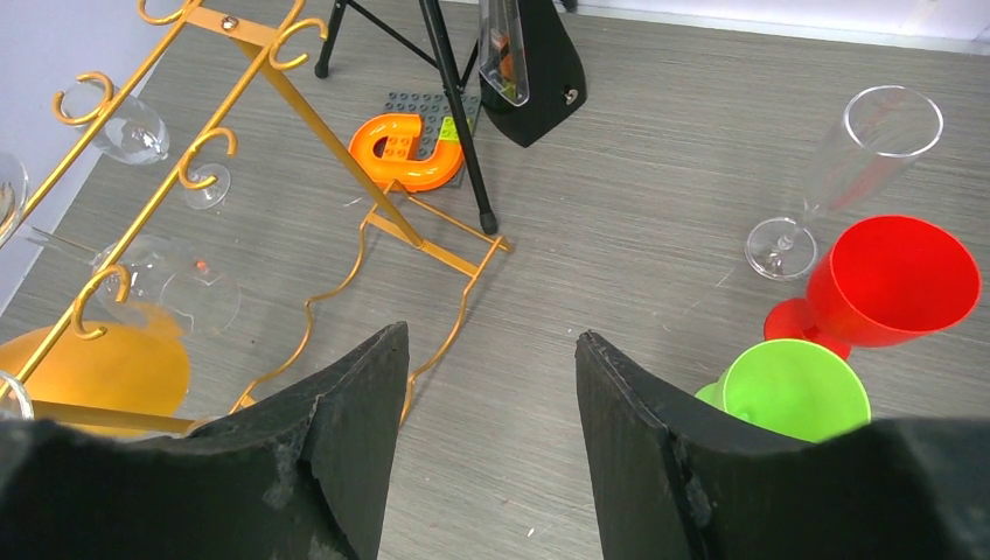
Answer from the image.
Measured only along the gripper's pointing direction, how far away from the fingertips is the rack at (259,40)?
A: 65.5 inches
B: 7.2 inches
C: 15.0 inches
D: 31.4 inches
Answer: B
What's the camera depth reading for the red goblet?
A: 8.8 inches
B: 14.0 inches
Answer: B
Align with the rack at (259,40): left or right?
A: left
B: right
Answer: A
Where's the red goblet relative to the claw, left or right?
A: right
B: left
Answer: A
